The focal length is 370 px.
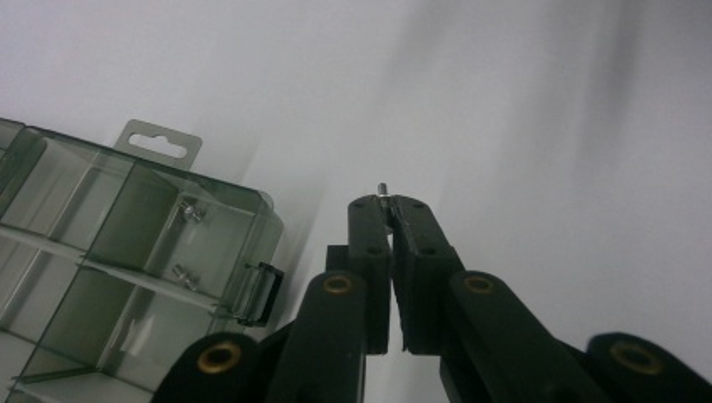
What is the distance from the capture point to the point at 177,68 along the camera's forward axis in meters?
0.23

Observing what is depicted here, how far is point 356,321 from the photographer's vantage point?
0.197ft

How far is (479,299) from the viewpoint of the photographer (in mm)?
64

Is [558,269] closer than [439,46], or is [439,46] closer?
[558,269]

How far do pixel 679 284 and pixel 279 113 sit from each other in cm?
21.6

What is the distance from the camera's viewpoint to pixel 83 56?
23.8 cm

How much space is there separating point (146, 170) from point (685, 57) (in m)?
0.29

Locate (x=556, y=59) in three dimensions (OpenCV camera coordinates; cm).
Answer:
(11.5, -8.2, 20.8)

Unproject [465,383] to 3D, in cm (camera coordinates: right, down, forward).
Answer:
(1.9, 3.1, 6.2)

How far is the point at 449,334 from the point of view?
71 millimetres

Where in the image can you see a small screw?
(382, 190)

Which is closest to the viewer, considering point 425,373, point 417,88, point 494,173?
point 425,373

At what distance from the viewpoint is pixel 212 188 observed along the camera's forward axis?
0.16m

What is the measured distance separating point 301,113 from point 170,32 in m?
0.11

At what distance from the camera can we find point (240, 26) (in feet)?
0.77

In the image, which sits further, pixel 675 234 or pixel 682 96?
pixel 682 96

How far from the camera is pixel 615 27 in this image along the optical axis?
21.2 cm

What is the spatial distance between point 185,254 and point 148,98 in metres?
0.10

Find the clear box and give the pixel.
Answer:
[126, 259]
